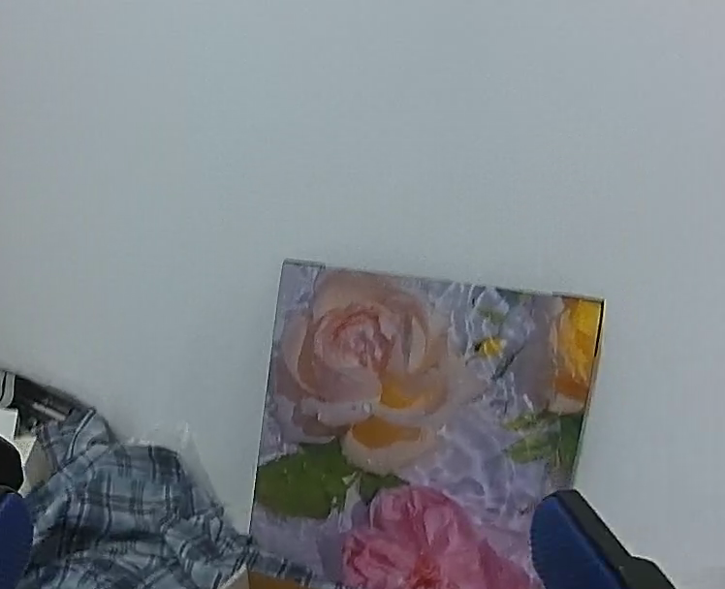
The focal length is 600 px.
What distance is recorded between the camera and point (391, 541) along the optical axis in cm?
50.3

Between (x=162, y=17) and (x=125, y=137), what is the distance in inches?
5.77

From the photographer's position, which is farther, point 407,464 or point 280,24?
point 280,24

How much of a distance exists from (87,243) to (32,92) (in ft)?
0.79

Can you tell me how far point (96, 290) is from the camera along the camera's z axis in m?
0.68

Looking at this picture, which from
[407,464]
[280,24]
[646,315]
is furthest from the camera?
[280,24]

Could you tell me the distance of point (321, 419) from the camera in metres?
0.54

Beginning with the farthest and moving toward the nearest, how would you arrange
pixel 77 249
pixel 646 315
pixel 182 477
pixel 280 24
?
pixel 77 249, pixel 182 477, pixel 280 24, pixel 646 315

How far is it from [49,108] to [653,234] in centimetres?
71.2

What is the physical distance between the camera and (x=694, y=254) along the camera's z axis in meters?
0.44

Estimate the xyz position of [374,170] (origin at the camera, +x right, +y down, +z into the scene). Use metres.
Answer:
(0.012, -0.112, 0.532)

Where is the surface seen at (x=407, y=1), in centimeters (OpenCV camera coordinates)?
(4.8, -26.6, 49.7)

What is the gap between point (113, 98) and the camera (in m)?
0.63

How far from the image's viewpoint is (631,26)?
0.43 metres

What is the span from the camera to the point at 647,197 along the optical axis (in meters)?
0.45

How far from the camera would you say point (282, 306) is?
56.6 centimetres

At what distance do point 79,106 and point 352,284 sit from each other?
0.43 metres

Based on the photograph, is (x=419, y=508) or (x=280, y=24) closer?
(x=419, y=508)

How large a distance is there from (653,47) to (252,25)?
38.4cm

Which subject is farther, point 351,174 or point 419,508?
point 351,174

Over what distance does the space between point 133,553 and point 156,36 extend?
1.827ft

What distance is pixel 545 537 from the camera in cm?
10.1

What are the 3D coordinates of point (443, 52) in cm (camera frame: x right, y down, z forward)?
(7.6, -21.2, 49.3)
